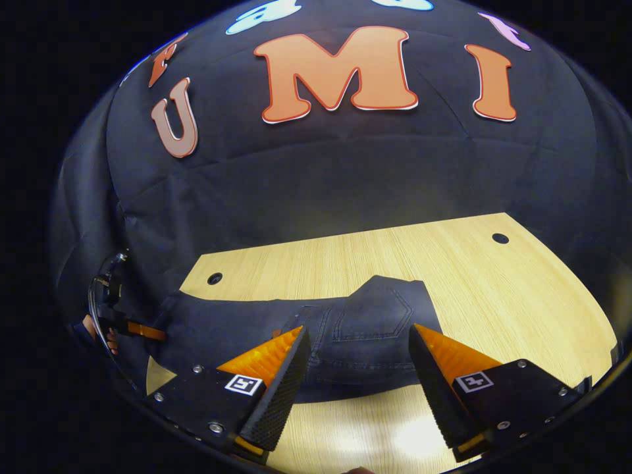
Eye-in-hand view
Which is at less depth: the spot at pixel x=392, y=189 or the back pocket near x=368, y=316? The nearer one is the back pocket near x=368, y=316.
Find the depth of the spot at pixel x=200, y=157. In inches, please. Estimated at 20.0 in.
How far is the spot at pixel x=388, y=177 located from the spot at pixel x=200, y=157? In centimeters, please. Around 52.9 cm, point to point.
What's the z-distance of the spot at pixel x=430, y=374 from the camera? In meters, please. 0.084 m, roughly.
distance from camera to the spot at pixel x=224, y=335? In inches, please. Depth: 15.0 in.
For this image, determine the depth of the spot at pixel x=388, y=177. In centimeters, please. I'd estimate 48.8 cm.
